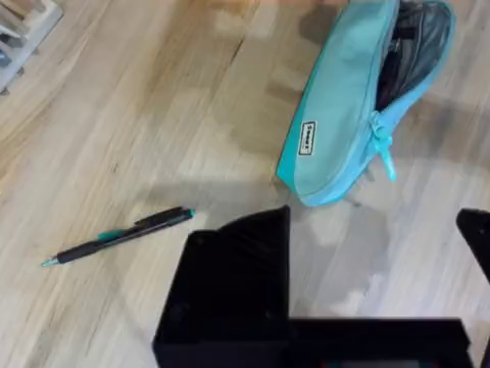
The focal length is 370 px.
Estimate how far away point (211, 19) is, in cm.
39.8
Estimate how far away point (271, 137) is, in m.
0.394
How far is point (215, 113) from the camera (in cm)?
38.9
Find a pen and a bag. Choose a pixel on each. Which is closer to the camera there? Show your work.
Pen: pixel (120, 237), depth ≈ 35.6 cm
Bag: pixel (361, 98), depth ≈ 32.1 cm
Depths: 32.1 < 35.6
Closer: bag
